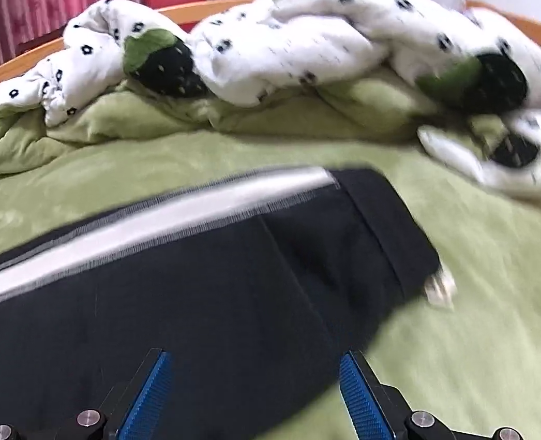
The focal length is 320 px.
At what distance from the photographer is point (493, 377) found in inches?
7.33

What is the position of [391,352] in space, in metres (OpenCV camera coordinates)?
(0.095, 0.097, 0.217)

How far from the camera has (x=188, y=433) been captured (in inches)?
6.20

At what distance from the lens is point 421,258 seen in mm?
250

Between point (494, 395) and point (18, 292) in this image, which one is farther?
point (18, 292)

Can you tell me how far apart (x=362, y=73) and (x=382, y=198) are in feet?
0.948

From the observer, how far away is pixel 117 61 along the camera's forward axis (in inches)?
20.59

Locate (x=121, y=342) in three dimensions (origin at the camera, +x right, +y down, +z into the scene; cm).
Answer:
(-11.4, 9.0, 21.1)

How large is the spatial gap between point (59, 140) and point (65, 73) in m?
0.148

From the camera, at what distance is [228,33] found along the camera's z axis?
17.64 inches

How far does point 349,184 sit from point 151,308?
20.8 centimetres

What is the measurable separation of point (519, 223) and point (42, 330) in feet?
1.909

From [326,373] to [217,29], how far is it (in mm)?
559

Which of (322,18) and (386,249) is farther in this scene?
(322,18)

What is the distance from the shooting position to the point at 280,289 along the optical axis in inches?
9.39

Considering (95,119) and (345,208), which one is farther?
(95,119)

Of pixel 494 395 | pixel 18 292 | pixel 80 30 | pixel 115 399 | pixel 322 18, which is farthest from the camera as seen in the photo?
pixel 80 30

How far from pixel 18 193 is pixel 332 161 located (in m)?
0.551

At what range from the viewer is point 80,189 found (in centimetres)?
42.9

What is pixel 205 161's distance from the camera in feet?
1.533

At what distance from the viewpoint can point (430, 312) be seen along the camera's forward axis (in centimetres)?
24.4

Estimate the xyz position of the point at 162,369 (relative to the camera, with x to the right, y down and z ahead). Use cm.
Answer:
(-3.7, 5.0, 9.6)

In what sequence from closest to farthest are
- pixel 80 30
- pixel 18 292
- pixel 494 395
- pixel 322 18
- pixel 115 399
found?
pixel 115 399 < pixel 494 395 < pixel 18 292 < pixel 322 18 < pixel 80 30
